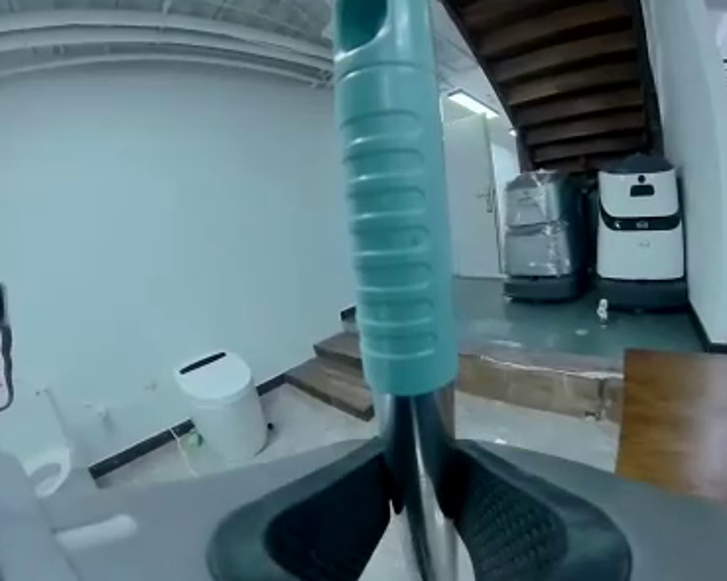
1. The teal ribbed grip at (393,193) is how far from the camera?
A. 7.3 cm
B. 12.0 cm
A.
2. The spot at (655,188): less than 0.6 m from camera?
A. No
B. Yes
A.
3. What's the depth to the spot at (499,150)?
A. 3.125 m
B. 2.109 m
A.
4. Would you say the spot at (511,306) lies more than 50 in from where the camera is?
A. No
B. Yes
B.
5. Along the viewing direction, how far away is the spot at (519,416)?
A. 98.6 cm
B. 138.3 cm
B.
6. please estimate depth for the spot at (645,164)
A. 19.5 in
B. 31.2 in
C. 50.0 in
C.
